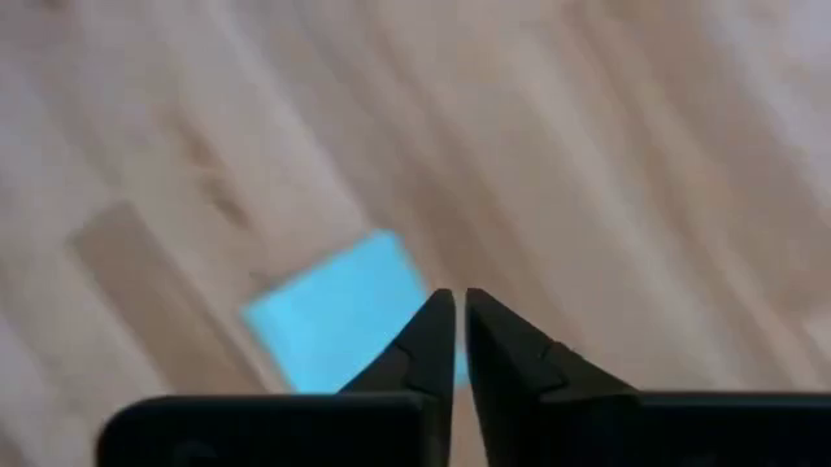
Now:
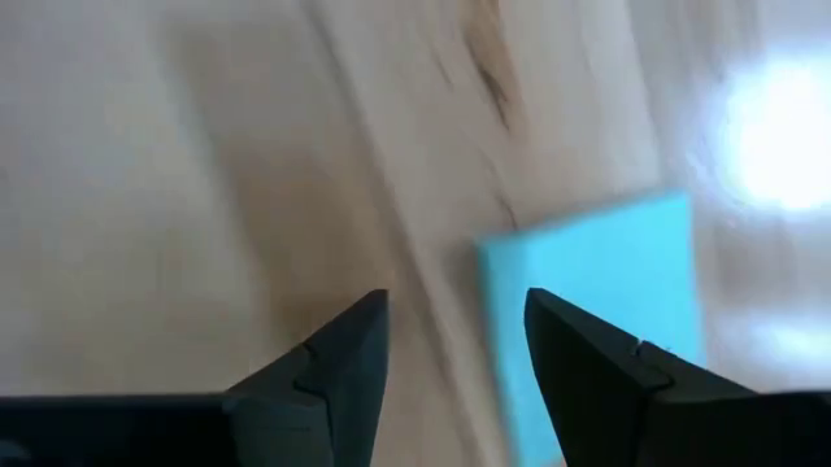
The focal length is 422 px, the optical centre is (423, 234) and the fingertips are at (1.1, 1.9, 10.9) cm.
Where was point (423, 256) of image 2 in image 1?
[220, 319]
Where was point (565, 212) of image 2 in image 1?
[306, 265]
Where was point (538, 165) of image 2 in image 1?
[273, 245]
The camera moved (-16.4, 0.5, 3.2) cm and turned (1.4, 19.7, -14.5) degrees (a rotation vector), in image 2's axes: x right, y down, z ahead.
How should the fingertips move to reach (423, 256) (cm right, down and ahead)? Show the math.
Match in image 1: (220, 319)
Lens distortion: small
Corrected for the turn = (220, 319) rotated by (-1.4, -19.7, 14.5) degrees = (-29, 265)
Parallax in x = -29 - 423 = -452 px
Pixels from centre = -29 - 423 = -452 px
Depth = (focal length × move right - pixels from centre × move ahead) / parallax = (422 × (-16.4) - (-452) × 3.2) / (-452) = (-6920.8 - (-1446.4)) / (-452) = -5474.4 / (-452) = 12.1 cm
Right of the camera = (x - centre x) × depth / focal length = (423 - 423) × 12.1 / 422 = 0.0 cm
Down from the camera = (y - centre y) × depth / focal length = (256 - 234) × 12.1 / 422 = 0.6 cm
Offset = (right, down, depth) - fingertips = (0.0, 0.6, 12.1) - (1.1, 1.9, 10.9) = (-1.1, -1.3, 1.2) cm
Between the fingers? no
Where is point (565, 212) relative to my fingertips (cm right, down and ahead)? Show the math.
Match in image 1: (306, 265)
Lens distortion: small
Corrected for the turn = (306, 265) rotated by (-1.4, -19.7, 14.5) degrees = (120, 225)
Parallax in x = 120 - 565 = -445 px
Pixels from centre = 120 - 423 = -303 px
Depth = (focal length × move right - pixels from centre × move ahead) / parallax = (422 × (-16.4) - (-303) × 3.2) / (-445) = (-6920.8 - (-969.6)) / (-445) = -5951.2 / (-445) = 13.4 cm
Right of the camera = (x - centre x) × depth / focal length = (565 - 423) × 13.4 / 422 = 4.5 cm
Down from the camera = (y - centre y) × depth / focal length = (212 - 234) × 13.4 / 422 = -0.7 cm
Offset = (right, down, depth) - fingertips = (4.5, -0.7, 13.4) - (1.1, 1.9, 10.9) = (3.4, -2.6, 2.5) cm
Between the fingers? no
